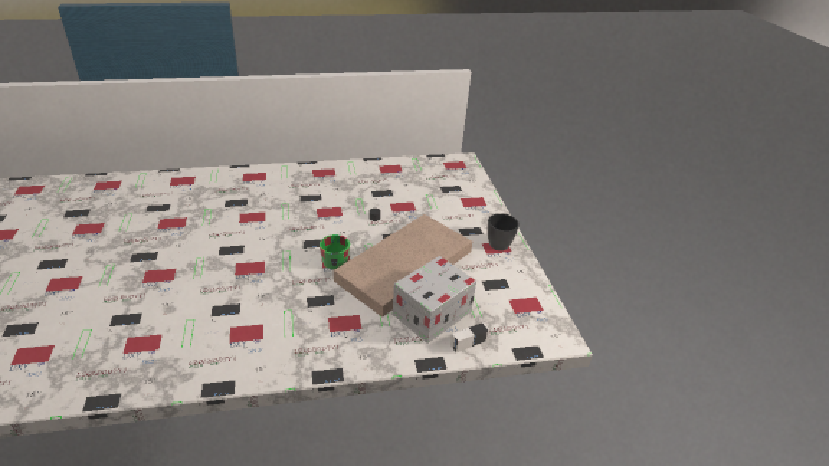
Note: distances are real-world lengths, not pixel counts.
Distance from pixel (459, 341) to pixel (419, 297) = 8.8 centimeters
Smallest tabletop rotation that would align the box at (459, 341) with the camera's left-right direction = 29 degrees
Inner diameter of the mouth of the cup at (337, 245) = 4.7 centimeters
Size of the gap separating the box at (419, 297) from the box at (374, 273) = 0.7 centimeters
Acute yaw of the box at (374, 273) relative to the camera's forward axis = 39 degrees
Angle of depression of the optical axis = 38 degrees
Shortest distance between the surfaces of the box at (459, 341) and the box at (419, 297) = 2.5 centimeters
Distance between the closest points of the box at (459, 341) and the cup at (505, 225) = 20.3 centimeters
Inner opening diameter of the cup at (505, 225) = 5.0 centimeters
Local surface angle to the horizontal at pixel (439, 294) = 1 degree
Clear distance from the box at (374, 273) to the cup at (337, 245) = 1.1 centimeters
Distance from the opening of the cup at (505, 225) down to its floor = 5.0 centimeters
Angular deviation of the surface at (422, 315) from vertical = 1 degree
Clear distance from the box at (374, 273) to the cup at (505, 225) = 3.4 centimeters
